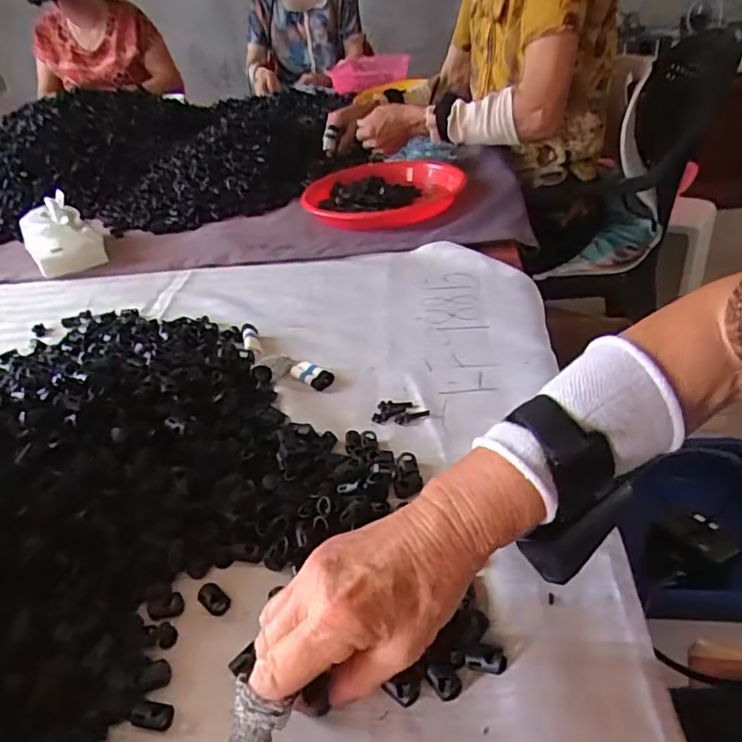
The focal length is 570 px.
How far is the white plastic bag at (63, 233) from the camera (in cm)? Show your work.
Endpoints: (45, 197), (90, 269)
Actual size ≈ 12.2 cm
Size in the image = √((90 − 45)² + (269 − 197)²) = 85 px
Depth = focal length × actual size / size in the image = 570 × 12.2 / 85 = 81.8 cm
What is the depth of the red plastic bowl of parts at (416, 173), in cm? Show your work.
Endpoints: (300, 202), (464, 188)
Actual size ≈ 23.5 cm
Size in the image = √((464 − 300)² + (202 − 188)²) = 165 px
Depth = focal length × actual size / size in the image = 570 × 23.5 / 165 = 81.2 cm
